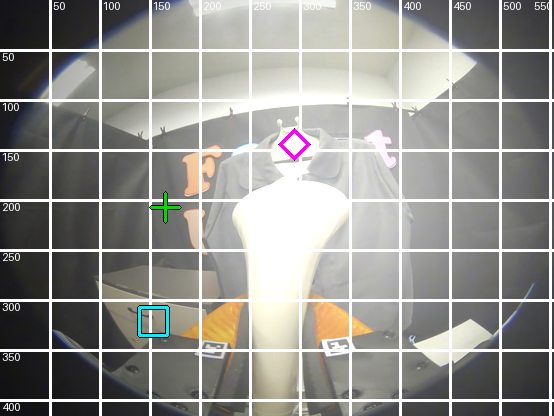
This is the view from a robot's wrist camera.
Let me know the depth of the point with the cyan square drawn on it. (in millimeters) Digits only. 364
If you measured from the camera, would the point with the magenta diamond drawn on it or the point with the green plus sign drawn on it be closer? point with the magenta diamond drawn on it
